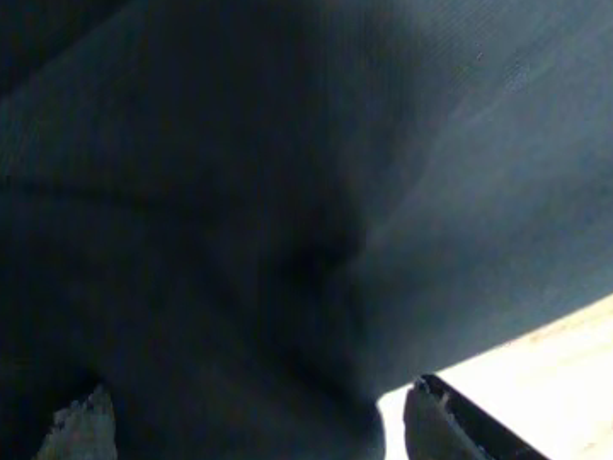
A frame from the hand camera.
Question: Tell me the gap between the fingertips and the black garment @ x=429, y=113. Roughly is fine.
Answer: 0.06 m

